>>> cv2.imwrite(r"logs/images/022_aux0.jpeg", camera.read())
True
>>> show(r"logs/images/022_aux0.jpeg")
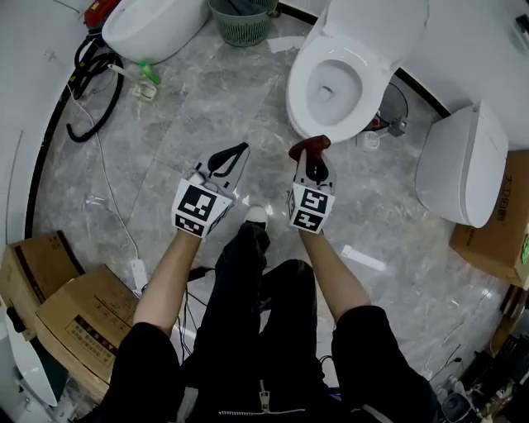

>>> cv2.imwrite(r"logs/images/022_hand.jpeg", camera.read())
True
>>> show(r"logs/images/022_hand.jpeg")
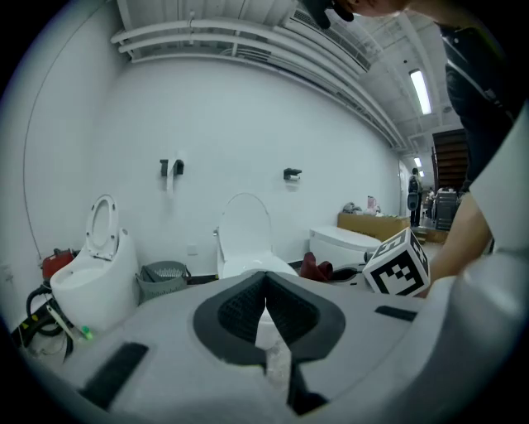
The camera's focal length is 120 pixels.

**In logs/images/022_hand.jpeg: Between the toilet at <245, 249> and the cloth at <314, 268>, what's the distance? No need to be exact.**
0.62 m

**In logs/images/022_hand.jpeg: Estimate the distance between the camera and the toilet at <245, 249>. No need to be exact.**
0.79 m

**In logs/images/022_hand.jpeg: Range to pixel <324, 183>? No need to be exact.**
1.50 m

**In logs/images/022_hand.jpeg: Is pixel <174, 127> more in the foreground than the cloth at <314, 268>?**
No

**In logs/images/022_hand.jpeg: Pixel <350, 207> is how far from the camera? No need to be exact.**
1.59 m

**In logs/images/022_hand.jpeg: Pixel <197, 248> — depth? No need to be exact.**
1.03 m

